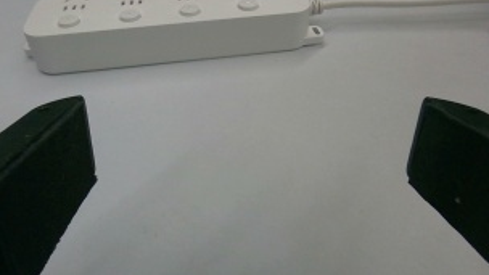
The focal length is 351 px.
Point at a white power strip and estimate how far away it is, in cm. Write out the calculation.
Pixel: (171, 21)
Endpoints: (27, 36), (308, 8)
Apparent size = sqrt((308 - 27)^2 + (36 - 8)^2) = 282 px
Real size: about 19.4 cm
Depth = focal length * real size / apparent size = 351 * 19.4 / 282 = 24.1 cm
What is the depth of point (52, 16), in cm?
25.1
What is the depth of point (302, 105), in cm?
22.0
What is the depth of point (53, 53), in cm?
23.9
